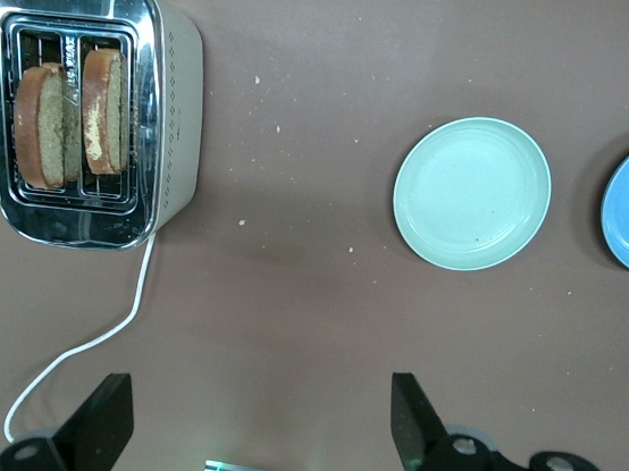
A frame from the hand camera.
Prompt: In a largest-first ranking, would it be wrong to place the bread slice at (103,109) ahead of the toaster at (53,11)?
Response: yes

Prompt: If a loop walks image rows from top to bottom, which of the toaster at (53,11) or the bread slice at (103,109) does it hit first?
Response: the toaster

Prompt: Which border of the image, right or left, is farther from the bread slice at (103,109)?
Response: right

